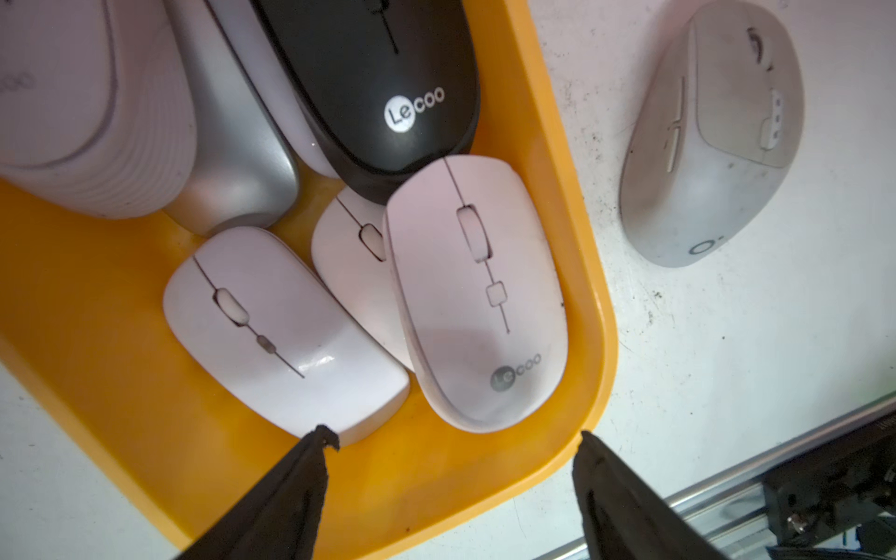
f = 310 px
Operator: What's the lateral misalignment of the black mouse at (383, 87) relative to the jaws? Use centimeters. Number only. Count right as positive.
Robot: -1.9
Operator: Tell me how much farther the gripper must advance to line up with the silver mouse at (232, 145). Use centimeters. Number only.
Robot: 5.6
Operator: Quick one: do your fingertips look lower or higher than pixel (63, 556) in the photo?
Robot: higher
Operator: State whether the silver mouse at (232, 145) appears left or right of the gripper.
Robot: left
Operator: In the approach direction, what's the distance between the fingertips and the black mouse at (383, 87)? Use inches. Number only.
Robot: 1.6
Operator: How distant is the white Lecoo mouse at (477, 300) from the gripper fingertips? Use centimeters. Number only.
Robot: 4.4
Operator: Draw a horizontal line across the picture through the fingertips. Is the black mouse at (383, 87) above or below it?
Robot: above
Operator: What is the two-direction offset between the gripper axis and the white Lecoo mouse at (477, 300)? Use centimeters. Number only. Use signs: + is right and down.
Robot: [0.9, -3.6]
